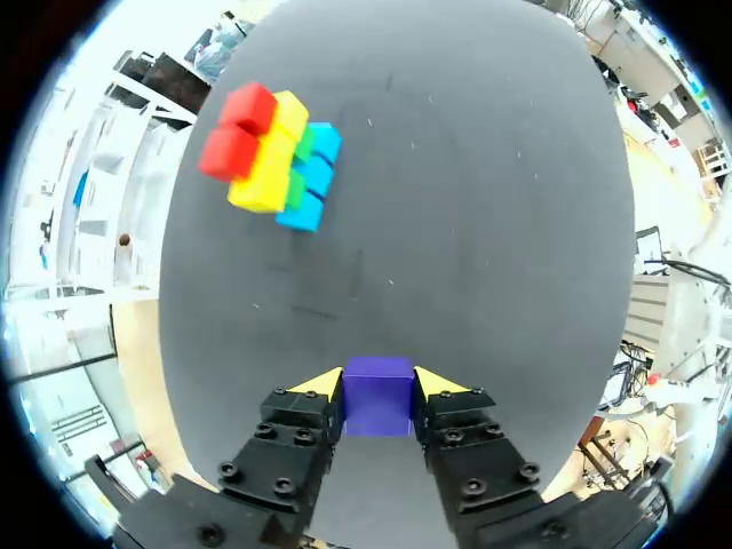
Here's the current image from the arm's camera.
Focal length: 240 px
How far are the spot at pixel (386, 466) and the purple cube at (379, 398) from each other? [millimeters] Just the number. 209
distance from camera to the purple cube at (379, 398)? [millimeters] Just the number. 100
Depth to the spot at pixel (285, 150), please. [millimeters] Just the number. 154
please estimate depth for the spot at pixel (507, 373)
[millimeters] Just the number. 200
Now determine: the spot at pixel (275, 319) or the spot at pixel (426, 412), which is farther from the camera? spot at pixel (275, 319)
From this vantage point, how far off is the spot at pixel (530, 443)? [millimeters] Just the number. 194
